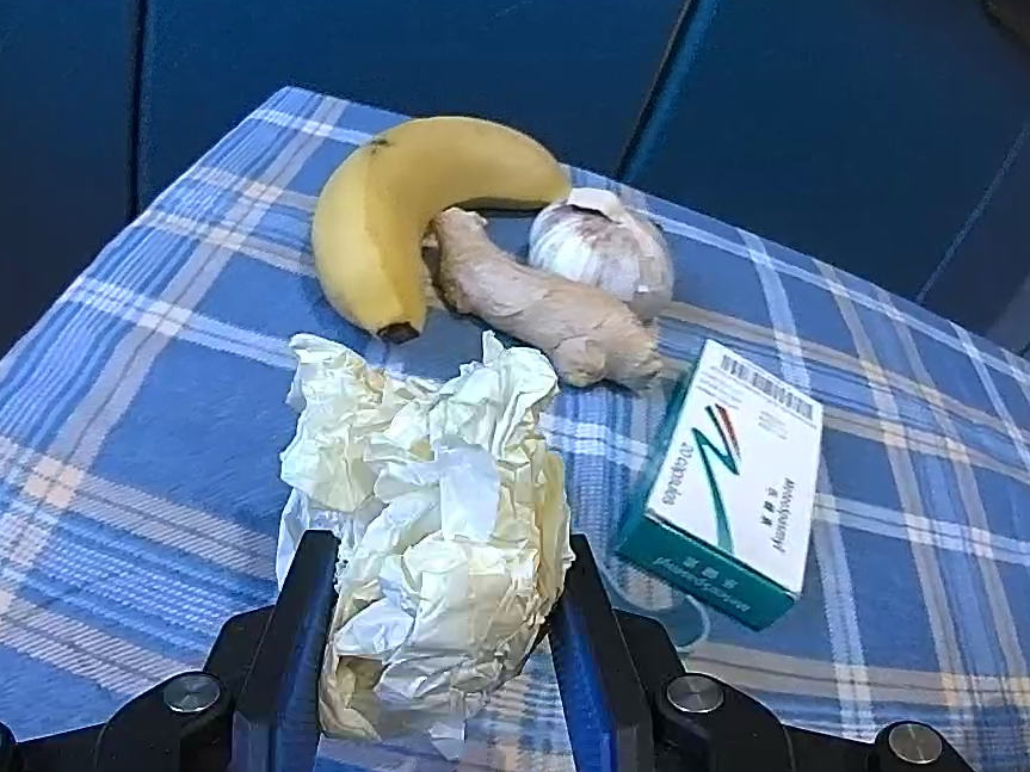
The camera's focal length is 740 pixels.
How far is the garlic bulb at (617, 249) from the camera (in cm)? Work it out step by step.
True size ≈ 5.3 cm
Edges: (540, 213), (673, 276)
Size in pixels = √((673 - 540)² + (276 - 213)²) = 147 px
Depth = focal length × true size / size in pixels = 740 × 5.3 / 147 = 26.7 cm
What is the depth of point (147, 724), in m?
0.068
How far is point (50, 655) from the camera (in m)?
0.129
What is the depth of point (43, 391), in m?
0.178
